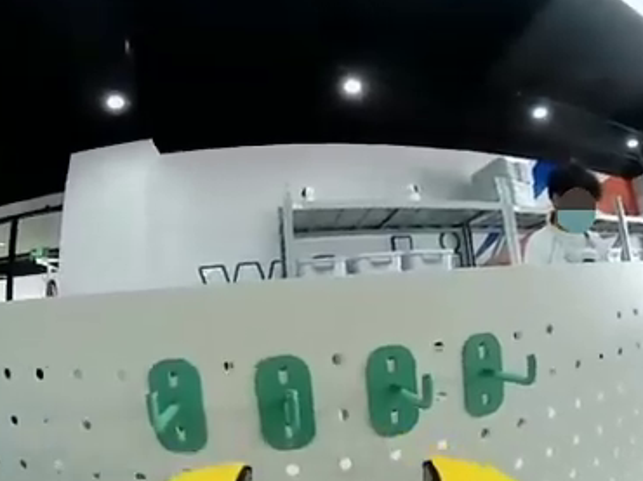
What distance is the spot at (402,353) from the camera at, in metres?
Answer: About 0.166 metres.
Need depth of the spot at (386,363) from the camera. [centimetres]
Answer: I'd say 16.4 centimetres.
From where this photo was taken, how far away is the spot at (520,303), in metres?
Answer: The spot at (520,303) sits about 0.183 metres away.
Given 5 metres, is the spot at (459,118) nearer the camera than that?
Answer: yes
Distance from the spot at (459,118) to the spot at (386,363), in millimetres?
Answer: Approximately 3263 millimetres.
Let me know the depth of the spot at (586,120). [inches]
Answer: Close to 115.3 inches.
